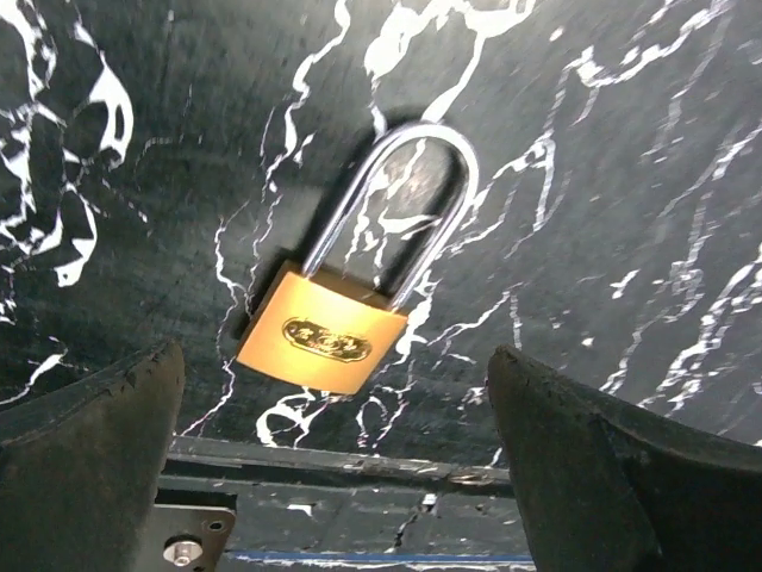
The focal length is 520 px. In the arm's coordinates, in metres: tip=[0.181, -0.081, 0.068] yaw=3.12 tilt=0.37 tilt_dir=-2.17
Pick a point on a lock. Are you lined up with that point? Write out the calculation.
Lock: at (328, 324)
Where the gripper would land: (306, 264)
Gap right in the picture ~ 0.006 m
Gap up in the picture ~ -0.023 m
Picture right, in the arm's axes = (cos(yaw), sin(yaw)) = (cos(3.12), sin(3.12)) = (-1.000, 0.022)
Picture up, in the arm's axes = (-sin(yaw), cos(yaw)) = (-0.022, -1.000)
Move = gap right * picture right + gap up * picture up = 0.006 * (-1.000, 0.022) + (-0.023) * (-0.022, -1.000) = (-0.005, 0.023) m
Target = tip + move = (0.181, -0.081) + (-0.005, 0.023) = (0.176, -0.058) m
Length of the move = sqrt((-0.005)**2 + 0.023**2) = 0.024 m
Lined up (within 0.02 m)? 0.024 >= 0.02, so no
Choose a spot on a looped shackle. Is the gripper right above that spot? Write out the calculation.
Looped shackle: at (423, 130)
Where the gripper would land: (306, 264)
Gap right in the picture ~ 0.043 m
Gap up in the picture ~ 0.046 m
Picture right, in the arm's axes = (cos(yaw), sin(yaw)) = (cos(3.12), sin(3.12)) = (-1.000, 0.022)
Picture up, in the arm's axes = (-sin(yaw), cos(yaw)) = (-0.022, -1.000)
Move = gap right * picture right + gap up * picture up = 0.043 * (-1.000, 0.022) + 0.046 * (-0.022, -1.000) = (-0.044, -0.045) m
Target = tip + move = (0.181, -0.081) + (-0.044, -0.045) = (0.137, -0.126) m
Length of the move = sqrt((-0.044)**2 + (-0.045)**2) = 0.063 m
Lined up (within 0.02 m)? 0.063 >= 0.02, so no
